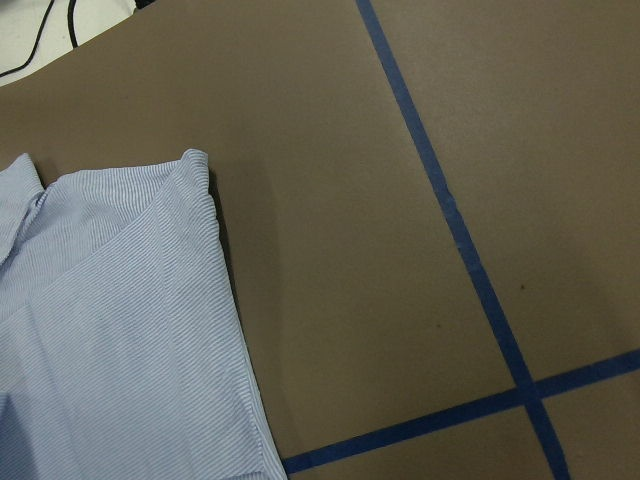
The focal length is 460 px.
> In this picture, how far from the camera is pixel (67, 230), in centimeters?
Around 39.1 centimeters.
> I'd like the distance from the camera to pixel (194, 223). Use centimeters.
Approximately 32.9 centimeters.
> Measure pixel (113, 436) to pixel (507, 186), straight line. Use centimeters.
Around 32.1 centimeters, point to point.
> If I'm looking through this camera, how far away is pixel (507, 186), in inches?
I'd estimate 11.6 inches.
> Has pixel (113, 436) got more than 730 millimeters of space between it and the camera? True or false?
false
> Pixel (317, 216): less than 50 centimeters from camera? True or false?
true
